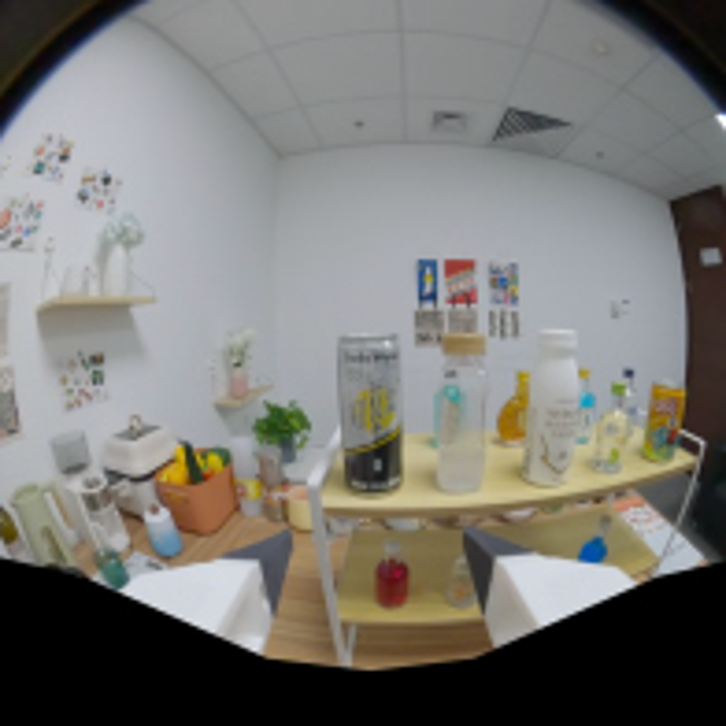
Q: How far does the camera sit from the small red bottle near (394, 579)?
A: 0.292 m
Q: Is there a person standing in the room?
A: No, nobody is visible.
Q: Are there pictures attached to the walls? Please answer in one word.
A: Yes
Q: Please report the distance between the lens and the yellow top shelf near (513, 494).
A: 0.255 m
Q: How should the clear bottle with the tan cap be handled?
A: Grip its body gently and keep it upright.
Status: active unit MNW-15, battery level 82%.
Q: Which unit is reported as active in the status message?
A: The active unit is MNW-15.
